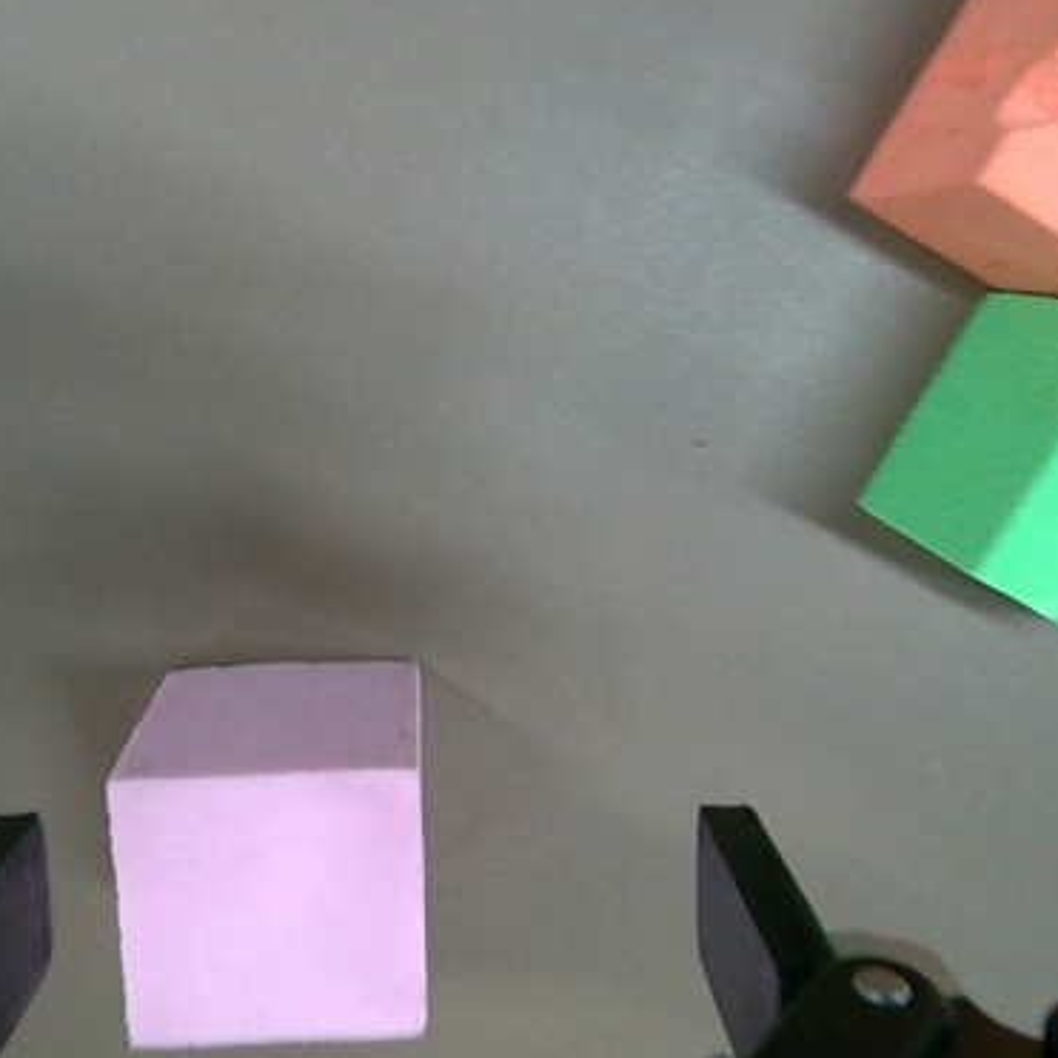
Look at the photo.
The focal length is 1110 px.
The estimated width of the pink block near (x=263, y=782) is six centimetres.
